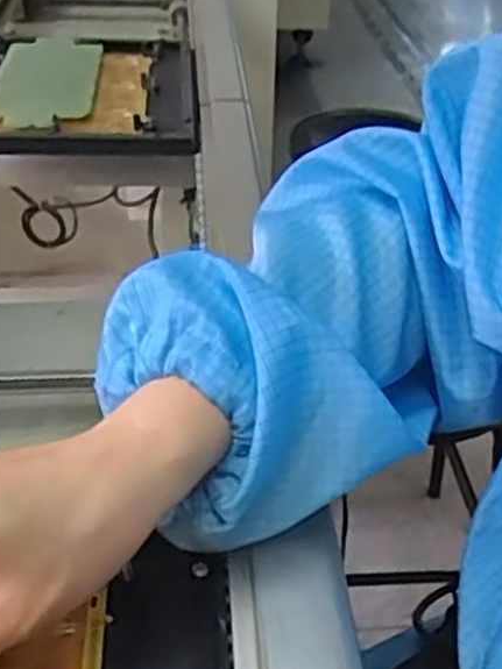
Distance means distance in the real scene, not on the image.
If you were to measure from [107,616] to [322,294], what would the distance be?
15.5 cm

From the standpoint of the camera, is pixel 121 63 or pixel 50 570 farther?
pixel 121 63

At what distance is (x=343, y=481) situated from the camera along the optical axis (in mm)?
335

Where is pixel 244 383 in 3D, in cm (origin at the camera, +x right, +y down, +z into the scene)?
(-0.2, 1.8, 31.8)

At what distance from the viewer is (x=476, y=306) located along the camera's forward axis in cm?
33.1

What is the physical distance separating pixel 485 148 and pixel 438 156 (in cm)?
3.0

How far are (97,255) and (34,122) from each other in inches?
39.19

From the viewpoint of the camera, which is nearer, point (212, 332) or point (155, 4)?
point (212, 332)

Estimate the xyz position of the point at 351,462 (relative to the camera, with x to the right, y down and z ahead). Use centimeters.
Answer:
(4.0, 5.1, 33.3)

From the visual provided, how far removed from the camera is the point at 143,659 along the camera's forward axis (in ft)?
1.063

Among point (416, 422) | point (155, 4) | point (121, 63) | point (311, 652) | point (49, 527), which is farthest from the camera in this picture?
point (155, 4)

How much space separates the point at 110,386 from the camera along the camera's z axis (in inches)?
14.12

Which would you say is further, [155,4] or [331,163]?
[155,4]

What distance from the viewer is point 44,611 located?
0.930 ft

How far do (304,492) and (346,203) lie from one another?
0.454 ft

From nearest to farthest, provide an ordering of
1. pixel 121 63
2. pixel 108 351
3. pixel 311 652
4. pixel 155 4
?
pixel 311 652, pixel 108 351, pixel 121 63, pixel 155 4

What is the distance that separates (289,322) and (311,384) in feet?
0.087

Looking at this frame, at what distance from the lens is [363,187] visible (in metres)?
0.402

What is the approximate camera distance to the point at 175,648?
327 millimetres

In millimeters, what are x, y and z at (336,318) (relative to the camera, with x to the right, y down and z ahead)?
(36, -7, 358)

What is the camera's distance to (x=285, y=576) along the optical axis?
33.9 cm

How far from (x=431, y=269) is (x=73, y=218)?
4.290ft

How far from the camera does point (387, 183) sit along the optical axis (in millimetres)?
377
